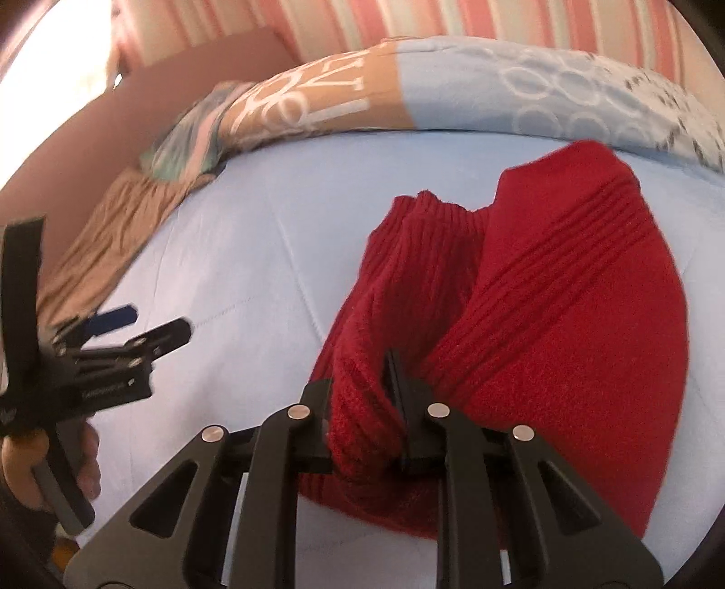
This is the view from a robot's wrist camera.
Tell me the distance from the viewpoint to pixel <204, 301>. I need it in centimetres. 30.8 cm
In this image, which is closer: pixel <329, 222> or pixel <183, 96>? Pixel <329, 222>
Pixel <550, 363> vs pixel <261, 118>, which is nearer the lens? Pixel <550, 363>
Measured from the camera, is pixel <329, 435> farther than pixel <166, 201>? Nope
